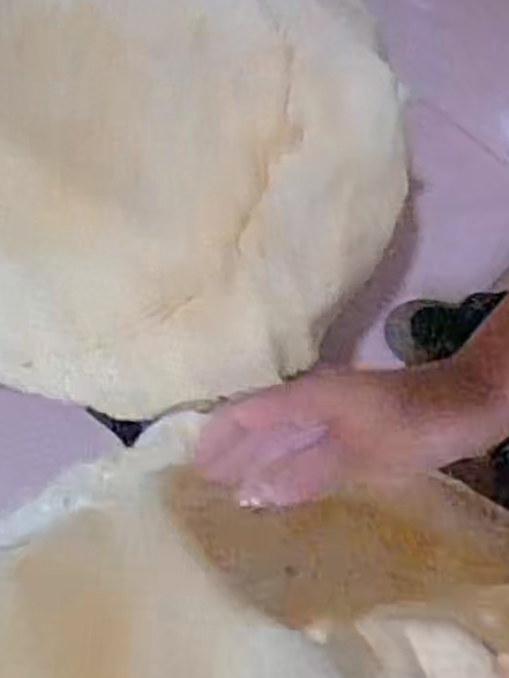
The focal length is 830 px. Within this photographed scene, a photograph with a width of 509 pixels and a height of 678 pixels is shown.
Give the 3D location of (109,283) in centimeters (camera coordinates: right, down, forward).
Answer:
(-11.7, -4.5, 66.0)

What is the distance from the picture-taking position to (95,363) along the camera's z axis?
0.65 metres

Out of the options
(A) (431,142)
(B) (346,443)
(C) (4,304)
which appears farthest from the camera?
(A) (431,142)

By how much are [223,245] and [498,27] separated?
35.96 inches

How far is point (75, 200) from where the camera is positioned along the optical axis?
0.67m

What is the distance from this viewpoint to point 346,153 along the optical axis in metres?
0.73

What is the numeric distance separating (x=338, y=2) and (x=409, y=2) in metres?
0.65

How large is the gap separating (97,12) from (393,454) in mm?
512

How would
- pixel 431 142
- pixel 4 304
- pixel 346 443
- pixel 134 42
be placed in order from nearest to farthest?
pixel 346 443 → pixel 4 304 → pixel 134 42 → pixel 431 142

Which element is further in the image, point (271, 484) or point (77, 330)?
point (77, 330)

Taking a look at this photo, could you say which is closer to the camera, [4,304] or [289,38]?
[4,304]

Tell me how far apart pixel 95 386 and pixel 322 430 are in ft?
0.92

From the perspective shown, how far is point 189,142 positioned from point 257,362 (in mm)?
195

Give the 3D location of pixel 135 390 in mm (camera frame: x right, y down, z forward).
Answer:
(-94, 39, 656)

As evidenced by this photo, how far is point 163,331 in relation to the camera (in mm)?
660

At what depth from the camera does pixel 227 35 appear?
0.72 meters

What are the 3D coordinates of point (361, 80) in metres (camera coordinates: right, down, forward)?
(0.097, -0.234, 0.740)

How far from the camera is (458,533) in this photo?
2.072 feet

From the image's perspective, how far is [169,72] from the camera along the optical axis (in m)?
0.70

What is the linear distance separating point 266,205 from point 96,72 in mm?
191

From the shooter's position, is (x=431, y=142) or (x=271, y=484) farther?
(x=431, y=142)

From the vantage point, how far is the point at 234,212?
27.27 inches

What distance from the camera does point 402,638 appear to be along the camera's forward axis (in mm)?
208
